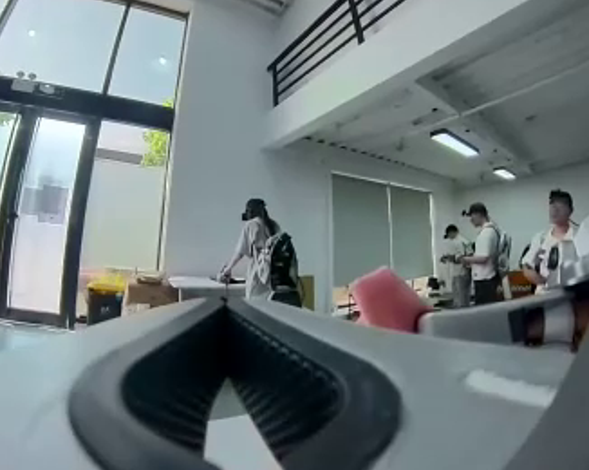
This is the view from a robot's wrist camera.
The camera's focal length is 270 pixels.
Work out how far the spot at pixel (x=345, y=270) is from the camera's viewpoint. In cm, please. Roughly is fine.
420cm
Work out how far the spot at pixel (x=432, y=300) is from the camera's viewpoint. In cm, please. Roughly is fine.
520cm
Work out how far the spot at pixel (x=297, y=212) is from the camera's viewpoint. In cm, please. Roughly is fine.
365cm
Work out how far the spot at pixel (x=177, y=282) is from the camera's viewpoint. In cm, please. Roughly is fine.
243cm
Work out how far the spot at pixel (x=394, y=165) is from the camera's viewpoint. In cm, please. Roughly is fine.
496cm
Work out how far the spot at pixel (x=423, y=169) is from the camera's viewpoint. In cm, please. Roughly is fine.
535cm
